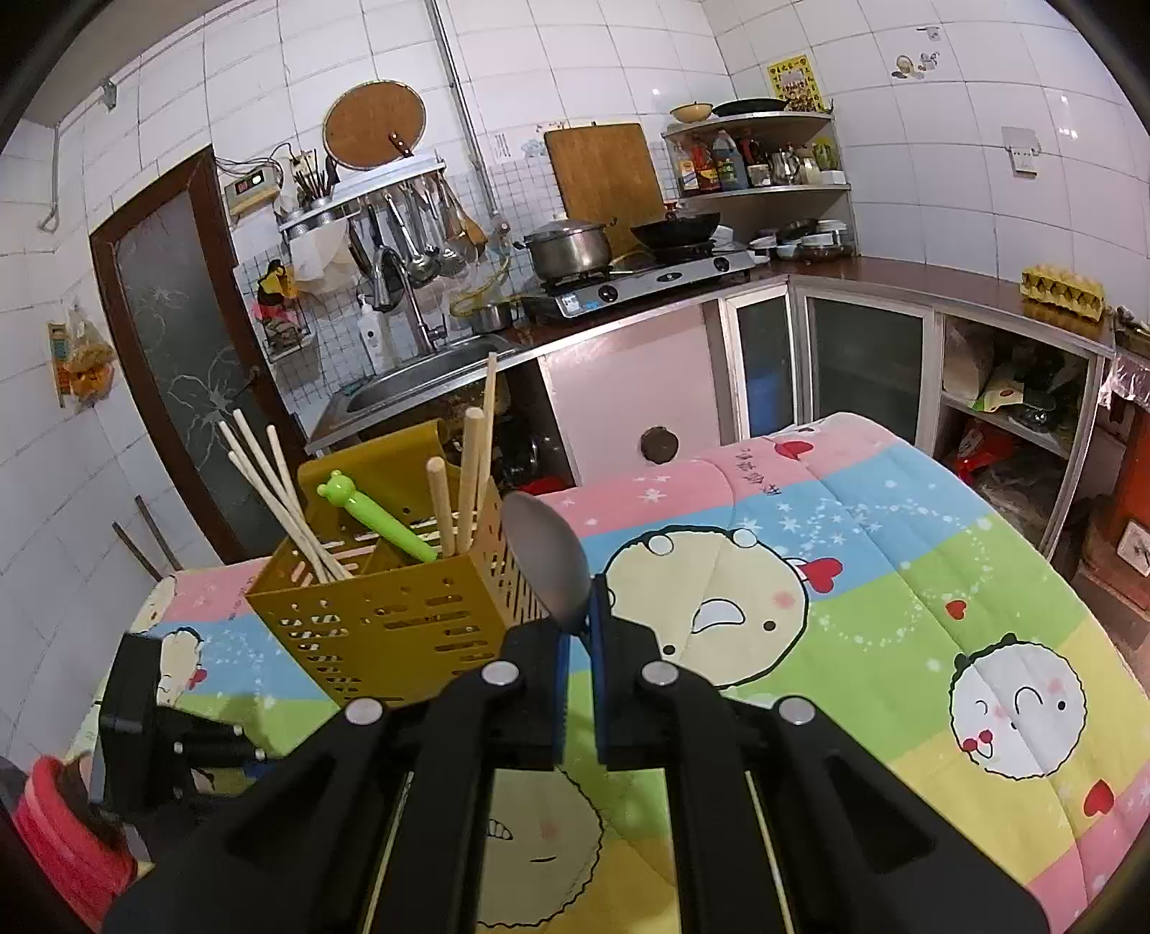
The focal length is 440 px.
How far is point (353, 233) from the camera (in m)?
1.166
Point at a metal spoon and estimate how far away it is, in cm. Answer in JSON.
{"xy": [548, 556], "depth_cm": 11.6}
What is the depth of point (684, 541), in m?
0.326
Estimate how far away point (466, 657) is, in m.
0.215
